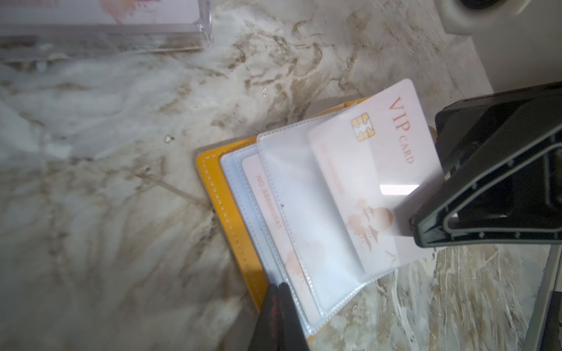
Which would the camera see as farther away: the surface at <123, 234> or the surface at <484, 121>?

the surface at <484, 121>

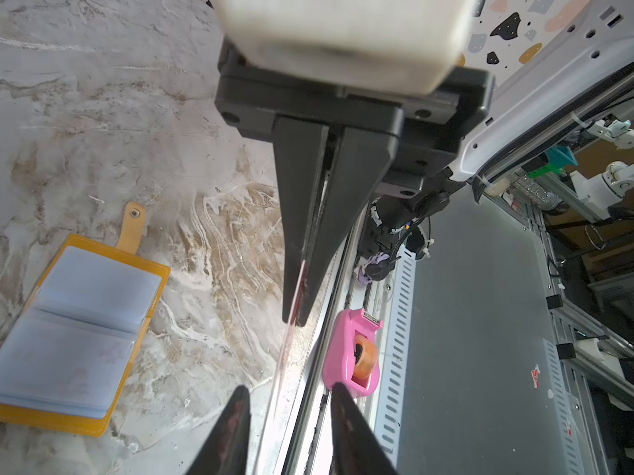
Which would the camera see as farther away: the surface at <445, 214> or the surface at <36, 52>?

the surface at <445, 214>

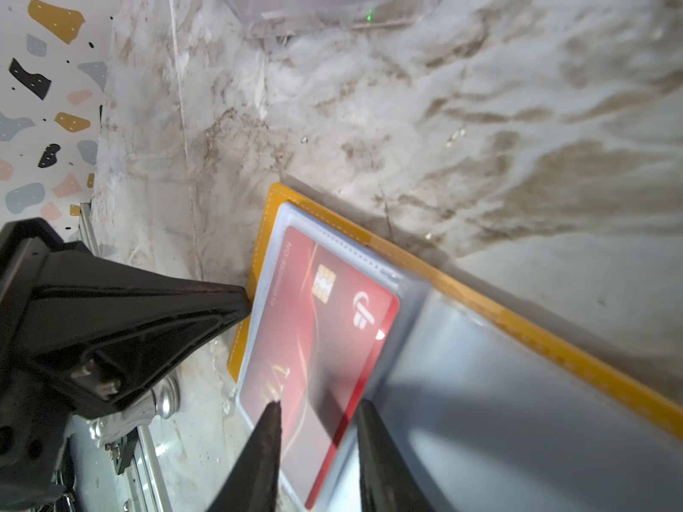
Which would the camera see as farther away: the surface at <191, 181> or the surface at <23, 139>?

the surface at <23, 139>

